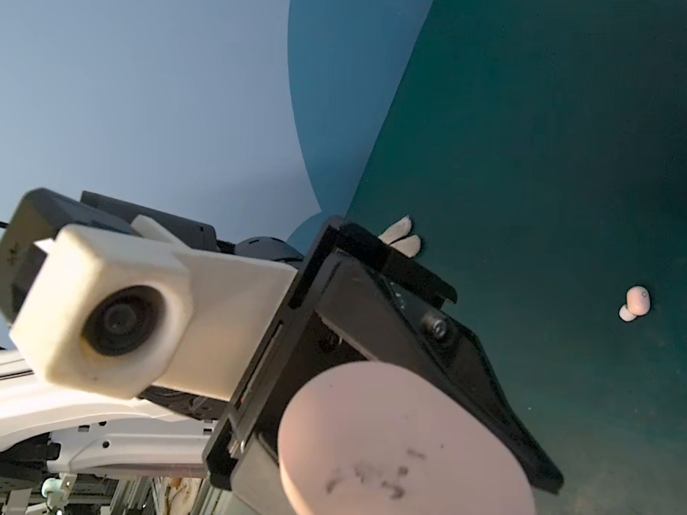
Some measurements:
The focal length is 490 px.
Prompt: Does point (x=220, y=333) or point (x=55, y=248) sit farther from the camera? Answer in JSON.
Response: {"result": "point (x=220, y=333)"}

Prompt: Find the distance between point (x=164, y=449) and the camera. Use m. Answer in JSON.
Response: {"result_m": 0.443}

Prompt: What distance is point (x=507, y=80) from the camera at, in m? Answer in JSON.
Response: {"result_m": 0.571}

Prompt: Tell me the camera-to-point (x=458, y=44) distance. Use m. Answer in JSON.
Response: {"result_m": 0.669}

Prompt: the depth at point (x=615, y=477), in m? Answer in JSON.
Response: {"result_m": 0.359}

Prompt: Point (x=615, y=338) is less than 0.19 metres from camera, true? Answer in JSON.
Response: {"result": false}

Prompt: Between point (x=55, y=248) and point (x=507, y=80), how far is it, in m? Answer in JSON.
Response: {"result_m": 0.563}

